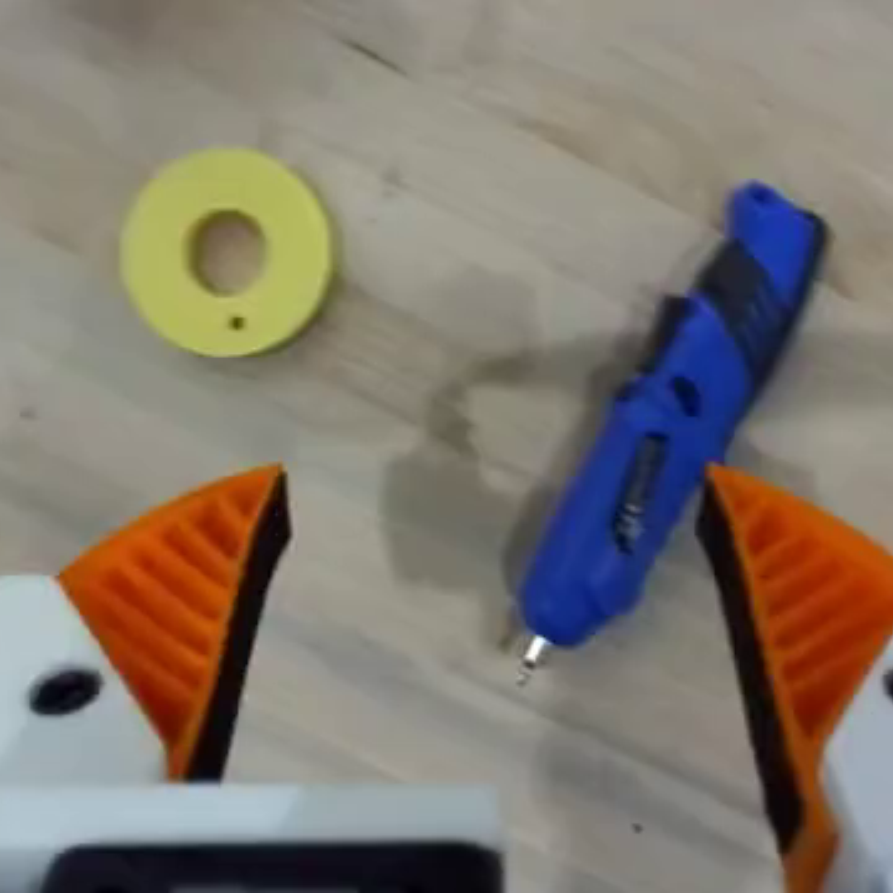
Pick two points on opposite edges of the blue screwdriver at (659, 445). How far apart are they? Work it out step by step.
Actual span ≈ 20.1 cm
Edges: (552, 647), (789, 203)
Apparent span = √((789 - 552)² + (647 - 203)²) = 503 px
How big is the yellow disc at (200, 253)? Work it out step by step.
Actual span ≈ 8.9 cm
Edges: (122, 253), (331, 253)
Apparent span = 331 - 122 = 209 px
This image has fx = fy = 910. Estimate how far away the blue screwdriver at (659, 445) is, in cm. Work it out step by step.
Depth = focal length × actual span / apparent span = 910 × 20.1 / 503 = 36.4 cm
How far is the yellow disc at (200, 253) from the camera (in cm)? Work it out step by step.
Depth = focal length × actual span / apparent span = 910 × 8.9 / 209 = 38.8 cm
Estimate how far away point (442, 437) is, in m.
0.403
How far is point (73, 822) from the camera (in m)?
0.096
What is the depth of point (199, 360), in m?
0.404
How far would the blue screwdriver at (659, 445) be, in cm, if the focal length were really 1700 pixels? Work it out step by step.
Depth = focal length × actual span / apparent span = 1700 × 20.1 / 503 = 67.9 cm
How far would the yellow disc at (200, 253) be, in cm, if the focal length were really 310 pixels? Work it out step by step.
Depth = focal length × actual span / apparent span = 310 × 8.9 / 209 = 13.2 cm
